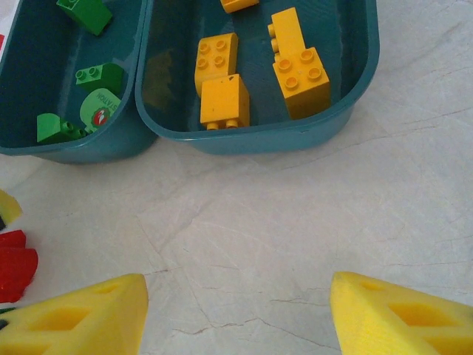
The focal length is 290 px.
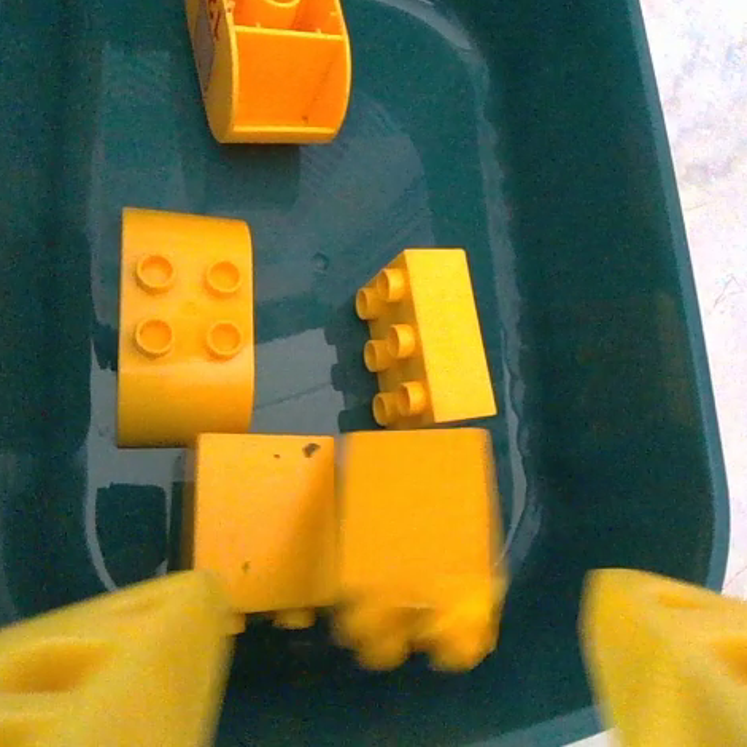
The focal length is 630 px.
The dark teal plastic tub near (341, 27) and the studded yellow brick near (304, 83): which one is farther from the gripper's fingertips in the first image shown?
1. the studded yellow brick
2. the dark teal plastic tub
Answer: 2
